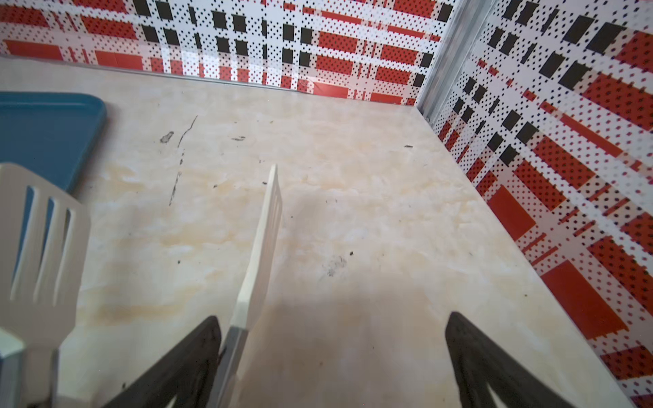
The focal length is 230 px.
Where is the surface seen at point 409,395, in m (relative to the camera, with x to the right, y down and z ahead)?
(0.048, 0.114, 0.142)

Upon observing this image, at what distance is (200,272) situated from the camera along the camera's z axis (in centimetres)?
16.8

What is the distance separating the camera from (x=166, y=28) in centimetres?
36.6

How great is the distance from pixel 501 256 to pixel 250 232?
24.2 centimetres

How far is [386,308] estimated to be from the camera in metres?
0.175

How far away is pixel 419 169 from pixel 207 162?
10.05 inches

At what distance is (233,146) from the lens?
0.268 m

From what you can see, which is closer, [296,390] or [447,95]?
[296,390]

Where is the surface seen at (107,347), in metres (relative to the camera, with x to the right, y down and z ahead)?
(-0.129, 0.080, 0.132)

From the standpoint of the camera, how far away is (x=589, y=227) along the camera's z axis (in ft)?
0.770

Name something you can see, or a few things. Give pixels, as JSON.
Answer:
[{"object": "empty blue tray", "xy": [46, 130]}]

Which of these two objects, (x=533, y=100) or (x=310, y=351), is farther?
(x=533, y=100)

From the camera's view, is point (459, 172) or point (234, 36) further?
point (234, 36)

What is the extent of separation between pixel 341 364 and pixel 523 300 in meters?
0.171

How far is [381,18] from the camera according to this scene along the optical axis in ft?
1.247

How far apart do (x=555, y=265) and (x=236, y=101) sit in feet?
1.487

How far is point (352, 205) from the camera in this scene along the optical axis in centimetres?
24.0

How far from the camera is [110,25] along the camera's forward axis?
1.167 feet
